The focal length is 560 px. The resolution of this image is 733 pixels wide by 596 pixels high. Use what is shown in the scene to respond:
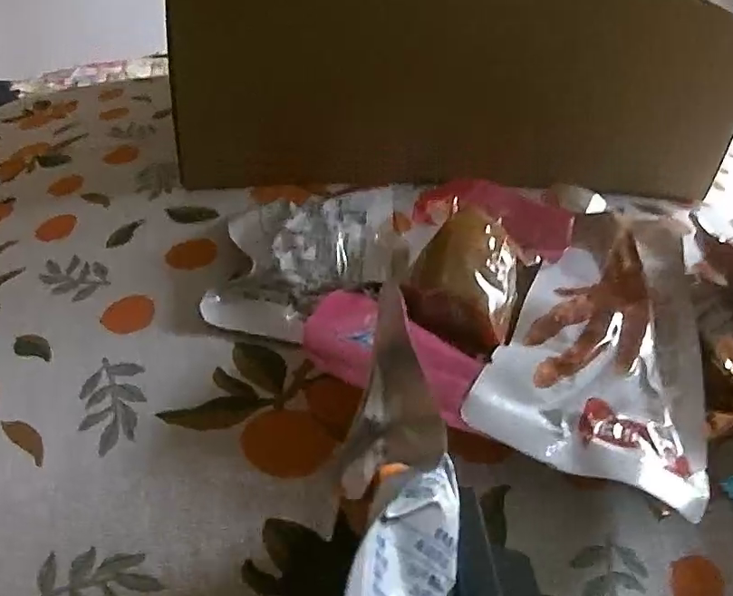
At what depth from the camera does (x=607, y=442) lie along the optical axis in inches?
5.43

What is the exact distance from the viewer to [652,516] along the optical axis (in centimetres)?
14.3

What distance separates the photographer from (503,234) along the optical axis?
192 millimetres

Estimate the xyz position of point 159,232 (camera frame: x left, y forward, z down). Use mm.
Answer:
(90, 231, -30)

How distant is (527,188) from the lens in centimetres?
28.4

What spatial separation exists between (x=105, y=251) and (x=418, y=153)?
150 millimetres

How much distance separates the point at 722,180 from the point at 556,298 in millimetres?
261

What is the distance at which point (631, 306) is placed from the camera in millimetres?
184

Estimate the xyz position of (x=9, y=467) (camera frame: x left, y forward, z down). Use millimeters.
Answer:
(111, 140, 48)

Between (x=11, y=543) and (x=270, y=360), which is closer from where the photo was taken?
(x=11, y=543)

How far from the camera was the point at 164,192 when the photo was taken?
25.5 centimetres

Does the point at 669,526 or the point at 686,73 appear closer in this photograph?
the point at 669,526

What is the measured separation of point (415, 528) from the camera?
0.084 meters

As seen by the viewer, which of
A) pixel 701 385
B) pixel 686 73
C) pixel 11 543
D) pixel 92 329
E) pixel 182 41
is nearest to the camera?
pixel 11 543

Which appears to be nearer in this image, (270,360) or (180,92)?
(270,360)

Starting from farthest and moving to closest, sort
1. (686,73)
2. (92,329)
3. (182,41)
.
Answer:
1. (686,73)
2. (182,41)
3. (92,329)

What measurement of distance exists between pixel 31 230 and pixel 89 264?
50 mm

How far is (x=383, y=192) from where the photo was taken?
8.78 inches

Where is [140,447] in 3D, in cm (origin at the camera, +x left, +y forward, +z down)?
(6.7, 15.1, 4.2)

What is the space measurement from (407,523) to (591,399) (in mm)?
87

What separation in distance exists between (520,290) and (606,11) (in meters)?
0.146

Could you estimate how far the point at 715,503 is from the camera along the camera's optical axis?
0.146 meters

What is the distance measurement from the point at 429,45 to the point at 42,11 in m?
2.051
